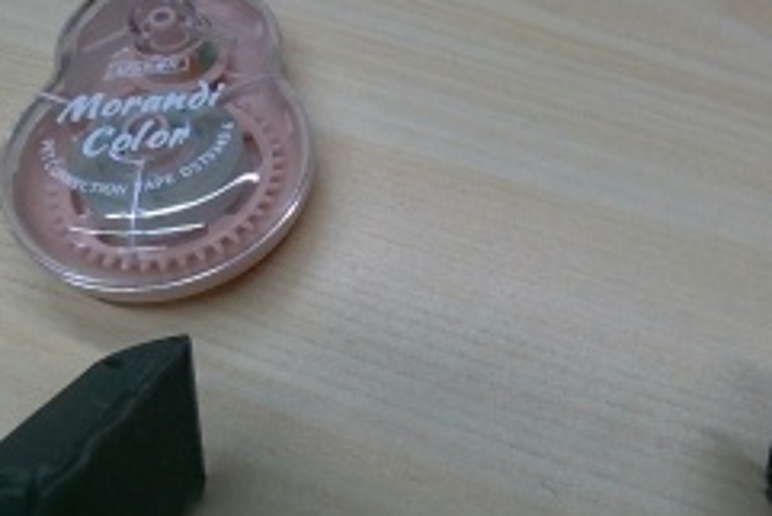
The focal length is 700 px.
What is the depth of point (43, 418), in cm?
6.7
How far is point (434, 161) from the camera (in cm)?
13.1
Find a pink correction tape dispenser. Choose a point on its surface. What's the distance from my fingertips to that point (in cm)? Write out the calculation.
Where the fingertips would meet: pixel (480, 367), depth ~ 11.2 cm
Pink correction tape dispenser: pixel (161, 142), depth ~ 11.0 cm
Ahead = object depth - fingertip depth = 11.0 - 11.2 = -0.2 cm
Right of the fingertips ~ -5.0 cm
Down from the fingertips ~ -3.6 cm
Straight-line distance = sqrt(ahead**2 + right**2 + down**2) = sqrt((-0.2)**2 + (-5.0)**2 + (-3.6)**2) = 6.2 cm
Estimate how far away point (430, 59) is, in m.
0.144
